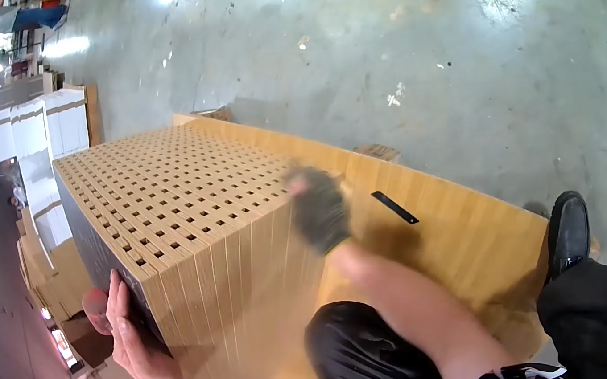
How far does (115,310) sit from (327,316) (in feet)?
0.939

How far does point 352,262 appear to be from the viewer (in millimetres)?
357

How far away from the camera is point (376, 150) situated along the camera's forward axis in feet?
1.809

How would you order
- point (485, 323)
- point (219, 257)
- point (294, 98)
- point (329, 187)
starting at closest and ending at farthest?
point (219, 257) → point (329, 187) → point (485, 323) → point (294, 98)

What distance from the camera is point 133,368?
0.199 meters

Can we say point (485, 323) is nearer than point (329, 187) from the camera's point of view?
No

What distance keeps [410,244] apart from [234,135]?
0.474m

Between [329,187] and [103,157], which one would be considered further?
[103,157]

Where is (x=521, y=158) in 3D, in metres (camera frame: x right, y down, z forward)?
(0.463, -0.072, 0.442)

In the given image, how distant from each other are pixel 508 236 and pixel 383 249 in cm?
25.5

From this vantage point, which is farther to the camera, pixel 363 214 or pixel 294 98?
pixel 294 98

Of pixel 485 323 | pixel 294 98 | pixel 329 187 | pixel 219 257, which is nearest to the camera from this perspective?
pixel 219 257

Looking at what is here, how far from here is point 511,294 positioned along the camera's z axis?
1.317 feet

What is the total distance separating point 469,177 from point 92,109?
213.6 centimetres

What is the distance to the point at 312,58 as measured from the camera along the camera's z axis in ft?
2.039

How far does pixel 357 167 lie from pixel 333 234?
164 mm

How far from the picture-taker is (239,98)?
2.578 feet

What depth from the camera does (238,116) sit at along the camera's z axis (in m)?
0.804

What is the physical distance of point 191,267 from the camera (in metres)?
0.254

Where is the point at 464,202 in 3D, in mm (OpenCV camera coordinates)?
(280, 20, 419)

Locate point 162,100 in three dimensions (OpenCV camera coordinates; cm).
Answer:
(-59.4, -38.1, 100.5)

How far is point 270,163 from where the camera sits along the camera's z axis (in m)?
0.517

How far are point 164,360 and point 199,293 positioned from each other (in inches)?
3.60
